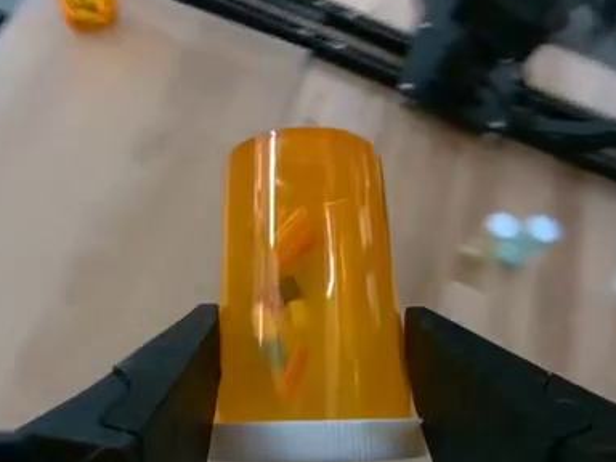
- What's the actual width across the orange medicine bottle (m)? Roughly is fine.
- about 0.03 m
- Give an estimate of the overall length of the orange medicine bottle. Give it in m. Roughly is fine.
- about 0.07 m
